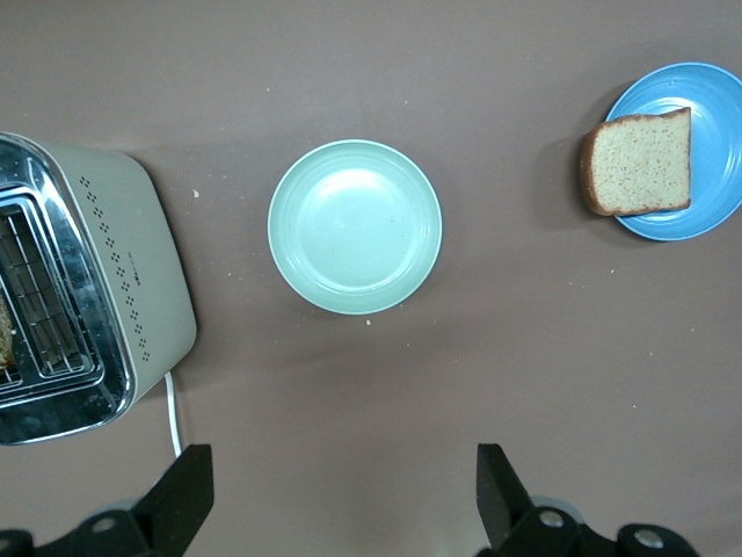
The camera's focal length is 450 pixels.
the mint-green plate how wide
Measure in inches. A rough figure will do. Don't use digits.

Eight inches

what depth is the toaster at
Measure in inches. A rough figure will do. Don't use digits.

Sixteen inches

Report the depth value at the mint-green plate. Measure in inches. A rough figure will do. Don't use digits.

Twenty-one inches

